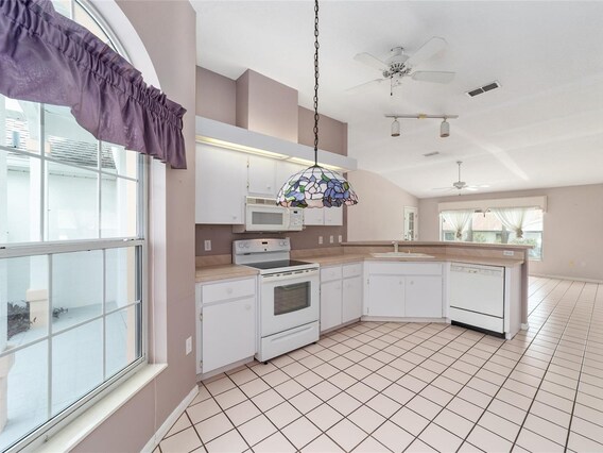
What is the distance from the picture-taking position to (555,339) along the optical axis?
115 inches

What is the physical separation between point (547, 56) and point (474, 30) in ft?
2.97

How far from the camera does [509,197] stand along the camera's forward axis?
7.13 m

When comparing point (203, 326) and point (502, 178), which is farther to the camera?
point (502, 178)

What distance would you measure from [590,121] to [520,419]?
427cm

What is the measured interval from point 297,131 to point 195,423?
3132 mm

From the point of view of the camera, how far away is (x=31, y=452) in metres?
1.07

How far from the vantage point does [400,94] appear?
3.14 metres

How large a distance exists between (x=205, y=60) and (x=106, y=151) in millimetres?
1747

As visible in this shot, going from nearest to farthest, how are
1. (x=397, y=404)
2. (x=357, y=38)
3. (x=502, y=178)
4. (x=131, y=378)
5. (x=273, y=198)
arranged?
(x=131, y=378), (x=397, y=404), (x=357, y=38), (x=273, y=198), (x=502, y=178)

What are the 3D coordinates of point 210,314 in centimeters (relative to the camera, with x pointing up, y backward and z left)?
(-73, -221, 75)

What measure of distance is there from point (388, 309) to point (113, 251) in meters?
3.15

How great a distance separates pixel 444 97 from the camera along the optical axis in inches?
124

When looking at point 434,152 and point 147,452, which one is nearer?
point 147,452

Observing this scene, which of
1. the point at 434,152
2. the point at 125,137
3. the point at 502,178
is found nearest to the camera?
the point at 125,137

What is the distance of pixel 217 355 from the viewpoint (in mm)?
2259

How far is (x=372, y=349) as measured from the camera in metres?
2.76

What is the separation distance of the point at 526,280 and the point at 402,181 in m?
4.68

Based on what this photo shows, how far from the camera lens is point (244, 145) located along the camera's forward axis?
103 inches

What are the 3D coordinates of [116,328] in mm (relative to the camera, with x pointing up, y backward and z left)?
(-586, -1555, 1062)

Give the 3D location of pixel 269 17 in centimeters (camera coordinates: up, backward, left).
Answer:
(168, -210, 25)

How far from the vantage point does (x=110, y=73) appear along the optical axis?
48.1 inches

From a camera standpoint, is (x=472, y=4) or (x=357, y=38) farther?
(x=357, y=38)
